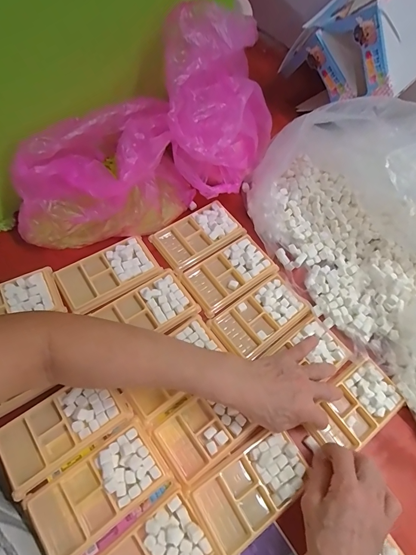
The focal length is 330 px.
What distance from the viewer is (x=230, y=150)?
466 millimetres

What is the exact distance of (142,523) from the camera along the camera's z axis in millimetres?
348

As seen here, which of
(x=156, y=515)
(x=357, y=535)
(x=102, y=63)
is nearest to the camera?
(x=357, y=535)

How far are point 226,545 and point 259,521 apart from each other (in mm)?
42

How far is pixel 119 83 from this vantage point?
1.607 feet

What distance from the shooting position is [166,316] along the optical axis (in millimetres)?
460

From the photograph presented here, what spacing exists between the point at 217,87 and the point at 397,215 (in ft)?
1.165

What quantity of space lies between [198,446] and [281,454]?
0.323ft

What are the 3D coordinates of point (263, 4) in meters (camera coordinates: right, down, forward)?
(0.131, -0.640, 0.760)

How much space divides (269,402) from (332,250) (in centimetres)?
28.2

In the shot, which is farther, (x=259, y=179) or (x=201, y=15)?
(x=259, y=179)

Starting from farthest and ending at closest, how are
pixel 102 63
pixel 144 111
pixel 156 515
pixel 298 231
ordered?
pixel 298 231
pixel 144 111
pixel 102 63
pixel 156 515

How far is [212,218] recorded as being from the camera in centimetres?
54.8

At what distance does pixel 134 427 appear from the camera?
0.389 metres

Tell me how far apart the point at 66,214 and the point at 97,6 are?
249 millimetres

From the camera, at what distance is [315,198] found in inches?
21.26

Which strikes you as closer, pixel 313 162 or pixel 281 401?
pixel 281 401

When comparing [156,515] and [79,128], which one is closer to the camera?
[156,515]

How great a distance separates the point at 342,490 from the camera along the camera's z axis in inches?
12.41

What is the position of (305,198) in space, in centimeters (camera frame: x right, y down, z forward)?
(16.2, -13.1, 54.1)

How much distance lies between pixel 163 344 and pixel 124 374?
4.8 cm

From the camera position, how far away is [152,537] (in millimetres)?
342

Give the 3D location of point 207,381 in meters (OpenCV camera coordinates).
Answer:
(0.000, 0.107, 0.340)
